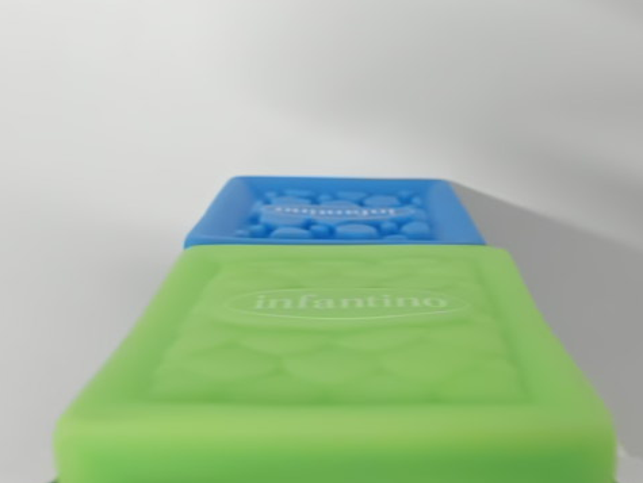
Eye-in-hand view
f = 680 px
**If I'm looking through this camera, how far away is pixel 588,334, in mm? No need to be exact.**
173 millimeters.

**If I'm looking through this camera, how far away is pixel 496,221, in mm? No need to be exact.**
165 millimeters.

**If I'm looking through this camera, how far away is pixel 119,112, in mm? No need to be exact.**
162 millimeters.

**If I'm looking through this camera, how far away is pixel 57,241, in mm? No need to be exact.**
172 millimeters.

